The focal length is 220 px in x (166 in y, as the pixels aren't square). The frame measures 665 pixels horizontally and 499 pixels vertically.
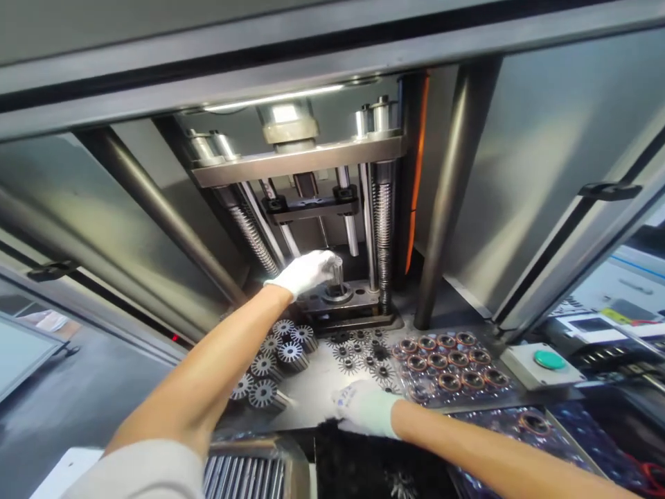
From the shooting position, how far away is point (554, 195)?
353mm

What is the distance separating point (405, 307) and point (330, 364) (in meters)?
0.278

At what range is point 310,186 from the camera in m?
0.335

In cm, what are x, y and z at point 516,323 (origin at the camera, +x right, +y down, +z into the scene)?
(36.2, 19.4, 44.9)

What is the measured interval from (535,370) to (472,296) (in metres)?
0.258

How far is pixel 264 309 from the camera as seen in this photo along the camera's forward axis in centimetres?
28.7

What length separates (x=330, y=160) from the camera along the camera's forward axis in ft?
0.880

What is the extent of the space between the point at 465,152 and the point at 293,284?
33.4 centimetres

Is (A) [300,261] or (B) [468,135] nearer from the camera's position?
(B) [468,135]

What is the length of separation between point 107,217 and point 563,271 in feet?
2.412

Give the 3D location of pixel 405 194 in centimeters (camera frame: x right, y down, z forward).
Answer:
(14.9, -14.9, 45.3)

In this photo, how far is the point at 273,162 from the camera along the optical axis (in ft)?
0.853

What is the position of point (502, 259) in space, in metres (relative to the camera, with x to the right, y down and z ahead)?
(0.375, 0.031, 0.504)

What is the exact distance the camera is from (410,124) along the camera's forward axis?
36.1 cm

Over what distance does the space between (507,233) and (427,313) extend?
0.287m

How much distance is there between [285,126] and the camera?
25.8cm

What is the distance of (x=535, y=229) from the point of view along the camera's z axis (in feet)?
1.325

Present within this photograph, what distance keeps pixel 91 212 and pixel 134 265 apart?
14.2 cm

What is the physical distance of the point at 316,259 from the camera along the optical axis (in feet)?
1.328
